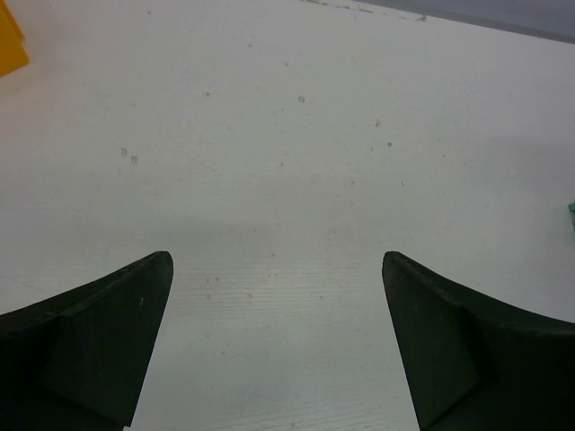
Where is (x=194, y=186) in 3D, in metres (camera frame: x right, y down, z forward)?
(-0.089, -0.029, 0.315)

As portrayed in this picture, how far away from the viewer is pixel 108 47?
33.6cm

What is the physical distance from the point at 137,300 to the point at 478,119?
0.460m

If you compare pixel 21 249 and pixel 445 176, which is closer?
pixel 21 249

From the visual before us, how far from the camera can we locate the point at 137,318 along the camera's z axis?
116mm

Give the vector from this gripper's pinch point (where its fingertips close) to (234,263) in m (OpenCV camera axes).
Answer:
(-0.042, 0.015, 0.155)

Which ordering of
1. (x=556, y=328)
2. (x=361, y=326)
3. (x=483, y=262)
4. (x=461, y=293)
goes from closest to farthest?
(x=556, y=328) < (x=461, y=293) < (x=361, y=326) < (x=483, y=262)

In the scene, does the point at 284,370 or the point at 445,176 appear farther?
the point at 445,176

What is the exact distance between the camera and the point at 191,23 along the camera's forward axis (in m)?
0.370

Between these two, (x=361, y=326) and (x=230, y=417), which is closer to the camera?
(x=230, y=417)

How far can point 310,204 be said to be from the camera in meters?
0.340

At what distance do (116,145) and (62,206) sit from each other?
6.9 cm

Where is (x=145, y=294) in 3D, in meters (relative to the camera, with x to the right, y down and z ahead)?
(-0.052, 0.027, 0.123)

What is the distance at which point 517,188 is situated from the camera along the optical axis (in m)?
0.425

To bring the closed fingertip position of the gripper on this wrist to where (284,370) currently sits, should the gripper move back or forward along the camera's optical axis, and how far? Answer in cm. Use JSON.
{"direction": "forward", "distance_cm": 13.8}

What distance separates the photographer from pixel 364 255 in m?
0.339

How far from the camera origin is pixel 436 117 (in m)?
0.422

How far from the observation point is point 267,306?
0.299m

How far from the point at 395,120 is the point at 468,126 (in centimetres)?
10.4

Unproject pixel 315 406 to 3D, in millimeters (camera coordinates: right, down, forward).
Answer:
(18, 154, 285)

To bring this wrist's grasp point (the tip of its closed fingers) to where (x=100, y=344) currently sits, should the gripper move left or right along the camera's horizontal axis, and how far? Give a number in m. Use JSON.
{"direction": "left", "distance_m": 0.044}

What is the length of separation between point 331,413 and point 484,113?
0.400 meters

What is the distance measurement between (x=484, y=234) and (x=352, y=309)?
186 mm

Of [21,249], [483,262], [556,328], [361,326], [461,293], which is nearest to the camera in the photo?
[556,328]

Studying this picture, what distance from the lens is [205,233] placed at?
0.305m

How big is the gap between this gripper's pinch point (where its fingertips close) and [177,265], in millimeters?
168

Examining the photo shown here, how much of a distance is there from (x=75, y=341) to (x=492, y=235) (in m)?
0.415
